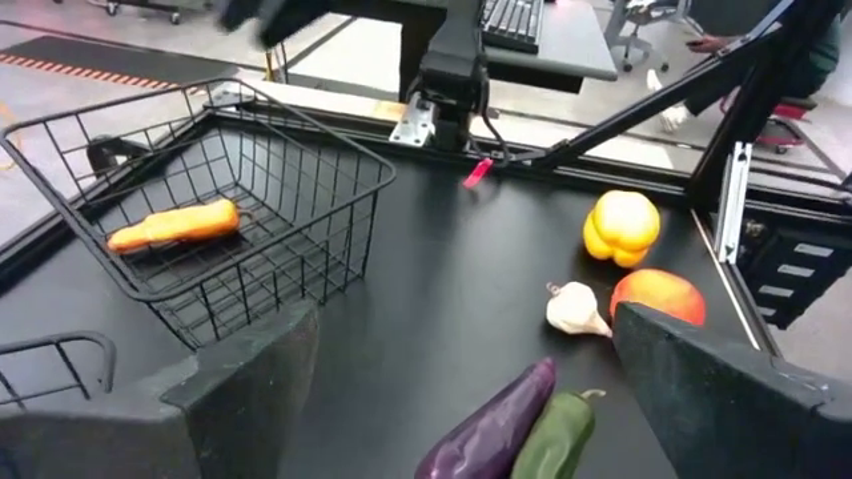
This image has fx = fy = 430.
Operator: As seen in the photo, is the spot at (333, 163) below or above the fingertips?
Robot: above
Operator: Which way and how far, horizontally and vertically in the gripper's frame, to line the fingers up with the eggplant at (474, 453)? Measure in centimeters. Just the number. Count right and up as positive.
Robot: 1.9, -17.1
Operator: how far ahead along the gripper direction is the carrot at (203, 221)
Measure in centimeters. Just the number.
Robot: 32.5
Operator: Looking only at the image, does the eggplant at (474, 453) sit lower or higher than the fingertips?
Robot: lower
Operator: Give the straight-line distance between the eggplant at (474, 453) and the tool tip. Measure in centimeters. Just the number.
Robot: 21.1
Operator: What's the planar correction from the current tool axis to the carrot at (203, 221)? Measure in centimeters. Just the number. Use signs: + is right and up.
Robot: -24.5, -7.3
